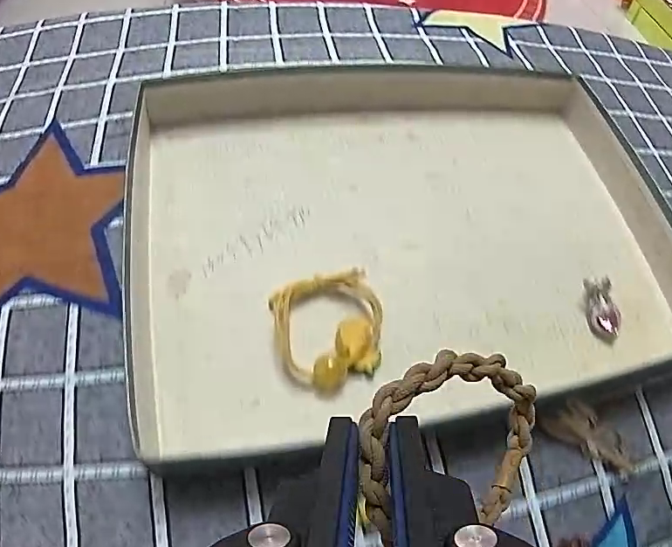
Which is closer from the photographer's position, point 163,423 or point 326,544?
point 326,544

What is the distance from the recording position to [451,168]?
0.307m

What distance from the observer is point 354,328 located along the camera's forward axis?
0.237 m

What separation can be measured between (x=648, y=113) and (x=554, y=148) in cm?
13.5

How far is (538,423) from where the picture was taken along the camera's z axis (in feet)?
0.749

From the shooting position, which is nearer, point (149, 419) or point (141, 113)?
point (149, 419)

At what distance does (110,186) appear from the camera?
0.280 meters

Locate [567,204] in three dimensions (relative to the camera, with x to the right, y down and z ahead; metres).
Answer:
(0.141, -0.043, 0.306)

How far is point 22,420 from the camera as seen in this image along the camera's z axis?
20.5 cm

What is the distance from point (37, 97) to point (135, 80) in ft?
0.240

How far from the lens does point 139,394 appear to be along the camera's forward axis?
0.194 meters

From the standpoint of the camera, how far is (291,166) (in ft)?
0.966

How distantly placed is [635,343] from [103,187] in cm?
30.5

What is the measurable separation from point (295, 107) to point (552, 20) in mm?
1645

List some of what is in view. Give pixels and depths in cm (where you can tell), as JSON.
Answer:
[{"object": "braided rope bracelet", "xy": [448, 396]}, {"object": "pink charm", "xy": [604, 308], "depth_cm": 25.5}, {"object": "yellow cord bracelet", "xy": [321, 330]}, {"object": "cream tray", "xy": [622, 151], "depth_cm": 30.3}]

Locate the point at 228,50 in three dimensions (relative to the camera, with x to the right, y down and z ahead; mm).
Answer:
(-79, -160, 360)

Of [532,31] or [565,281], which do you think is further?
[532,31]

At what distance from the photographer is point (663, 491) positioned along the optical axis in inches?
8.37
